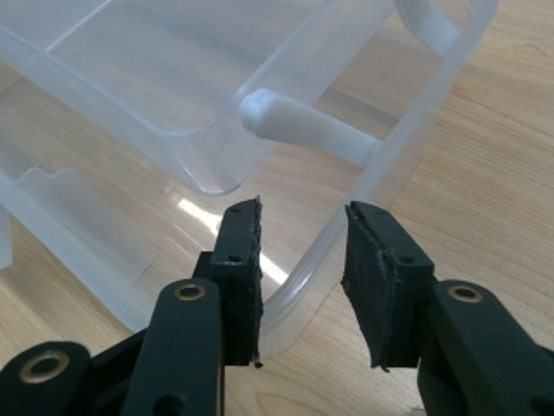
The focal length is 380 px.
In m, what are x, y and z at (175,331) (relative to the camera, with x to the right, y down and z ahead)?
(-0.016, 0.020, 0.060)

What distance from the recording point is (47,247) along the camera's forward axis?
22.8 centimetres

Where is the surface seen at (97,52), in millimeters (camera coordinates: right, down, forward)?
(-150, -129, 310)

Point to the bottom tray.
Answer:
(319,260)

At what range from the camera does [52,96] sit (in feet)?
0.961

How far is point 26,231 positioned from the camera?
23.7 cm

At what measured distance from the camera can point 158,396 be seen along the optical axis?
48 mm

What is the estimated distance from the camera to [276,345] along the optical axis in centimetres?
18.1

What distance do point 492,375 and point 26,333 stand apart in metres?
0.234

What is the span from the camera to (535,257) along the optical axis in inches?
7.60

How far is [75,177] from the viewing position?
253 millimetres

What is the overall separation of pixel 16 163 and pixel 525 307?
0.328m

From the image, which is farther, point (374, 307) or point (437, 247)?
point (437, 247)

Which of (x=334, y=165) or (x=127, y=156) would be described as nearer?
(x=334, y=165)

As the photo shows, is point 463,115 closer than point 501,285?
No

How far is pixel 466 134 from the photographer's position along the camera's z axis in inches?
9.15

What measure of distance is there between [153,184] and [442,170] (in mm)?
179

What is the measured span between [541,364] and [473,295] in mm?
18
